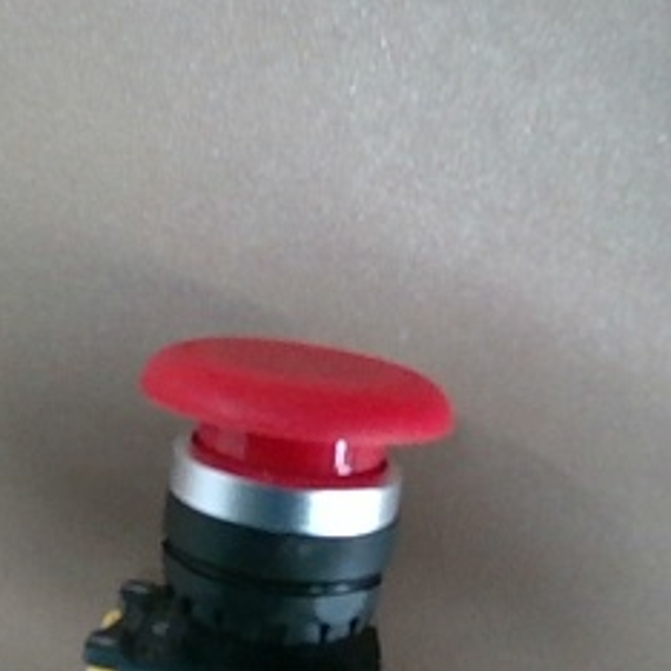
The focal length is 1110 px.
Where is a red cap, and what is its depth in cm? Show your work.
Pixel: (293, 400)
Endpoints: (184, 412), (451, 412)
Apparent span = 451 - 184 = 267 px
Physical span ≈ 3.3 cm
Distance from the camera = focal length × physical span / apparent span = 1110 × 3.3 / 267 = 13.7 cm
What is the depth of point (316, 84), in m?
0.162
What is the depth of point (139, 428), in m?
0.170
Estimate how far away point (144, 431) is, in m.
0.170
